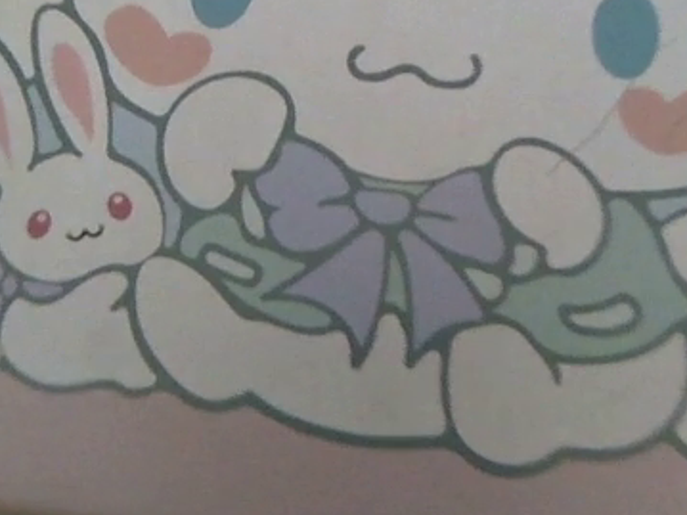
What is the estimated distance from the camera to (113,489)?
0.174ft

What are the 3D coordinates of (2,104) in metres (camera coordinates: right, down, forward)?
(-0.024, -0.011, 0.053)

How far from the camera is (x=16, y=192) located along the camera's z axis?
0.175ft

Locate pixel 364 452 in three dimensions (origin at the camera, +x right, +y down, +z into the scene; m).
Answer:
(0.001, 0.014, 0.052)

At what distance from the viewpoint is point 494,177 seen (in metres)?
0.051

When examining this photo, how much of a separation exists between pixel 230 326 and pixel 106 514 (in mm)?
16

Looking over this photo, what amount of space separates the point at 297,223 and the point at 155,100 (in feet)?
0.043

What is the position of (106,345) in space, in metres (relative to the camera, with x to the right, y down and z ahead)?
(-0.017, 0.006, 0.053)

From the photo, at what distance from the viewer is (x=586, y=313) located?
52mm

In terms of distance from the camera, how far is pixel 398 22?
51mm

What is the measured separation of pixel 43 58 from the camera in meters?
0.053

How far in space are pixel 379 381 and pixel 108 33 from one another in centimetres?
3.1

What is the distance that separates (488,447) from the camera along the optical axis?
0.052 m

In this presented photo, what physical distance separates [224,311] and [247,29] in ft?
0.064

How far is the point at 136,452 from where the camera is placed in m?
0.053

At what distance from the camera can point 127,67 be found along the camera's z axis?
5.3 cm
